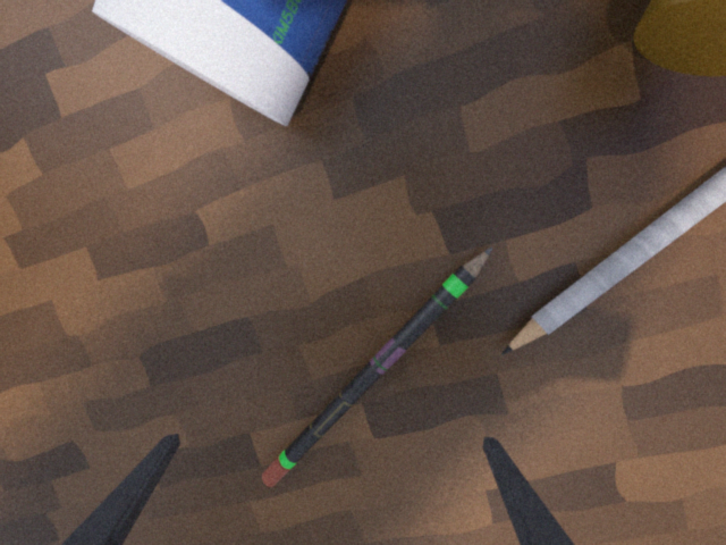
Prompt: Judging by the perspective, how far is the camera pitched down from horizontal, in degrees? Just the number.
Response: 78

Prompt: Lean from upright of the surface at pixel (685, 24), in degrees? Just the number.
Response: 0

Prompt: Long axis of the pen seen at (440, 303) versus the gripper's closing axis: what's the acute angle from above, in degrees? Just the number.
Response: 50

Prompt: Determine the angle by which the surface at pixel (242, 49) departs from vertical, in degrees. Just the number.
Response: 45

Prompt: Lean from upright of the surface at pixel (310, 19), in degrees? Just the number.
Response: 16

